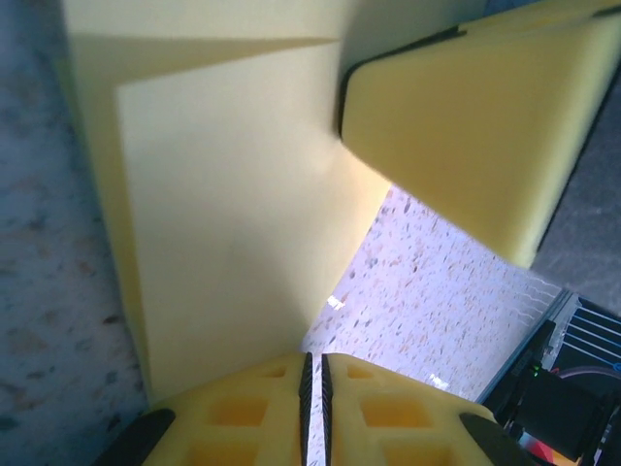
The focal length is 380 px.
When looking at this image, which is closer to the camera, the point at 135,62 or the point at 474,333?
the point at 135,62

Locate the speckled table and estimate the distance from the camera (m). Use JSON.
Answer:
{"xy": [427, 301], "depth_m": 0.143}

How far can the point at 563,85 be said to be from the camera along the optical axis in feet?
0.153

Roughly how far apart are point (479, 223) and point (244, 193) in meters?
0.038

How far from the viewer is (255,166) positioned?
62 millimetres

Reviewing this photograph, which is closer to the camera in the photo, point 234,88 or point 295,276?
point 234,88

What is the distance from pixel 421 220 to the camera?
0.116m

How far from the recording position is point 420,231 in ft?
0.387

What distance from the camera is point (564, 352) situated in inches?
23.91

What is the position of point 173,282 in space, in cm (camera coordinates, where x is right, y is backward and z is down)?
(-2.2, -5.9, 0.8)

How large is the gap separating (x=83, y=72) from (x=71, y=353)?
0.038m

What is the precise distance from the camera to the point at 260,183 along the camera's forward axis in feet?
0.211

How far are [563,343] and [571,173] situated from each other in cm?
69.7

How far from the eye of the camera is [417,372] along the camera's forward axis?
0.164m

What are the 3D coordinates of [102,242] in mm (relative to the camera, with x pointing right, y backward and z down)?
(-28, -50, 1)

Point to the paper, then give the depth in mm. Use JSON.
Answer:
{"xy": [233, 223], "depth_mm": 63}

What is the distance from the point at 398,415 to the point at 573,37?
6.3 centimetres

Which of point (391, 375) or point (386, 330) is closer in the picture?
point (391, 375)

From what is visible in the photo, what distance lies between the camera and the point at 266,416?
0.062 m
